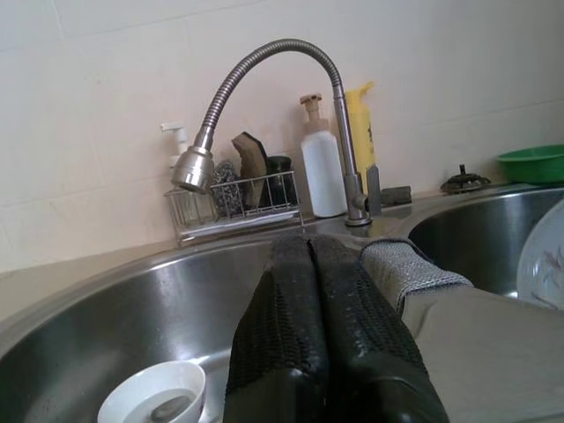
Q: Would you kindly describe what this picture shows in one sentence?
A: A dark gripper reaches over a stainless steel double sink with a flexible metal faucet, a white bowl in the left basin, and bottles and a wire rack of cleaning items along the tiled wall.
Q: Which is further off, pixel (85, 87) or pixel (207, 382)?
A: Pixel (85, 87).
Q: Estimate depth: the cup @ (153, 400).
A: Roughly 0.434 m.
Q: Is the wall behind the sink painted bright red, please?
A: No, it's pale tile.
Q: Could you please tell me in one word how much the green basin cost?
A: Unknown
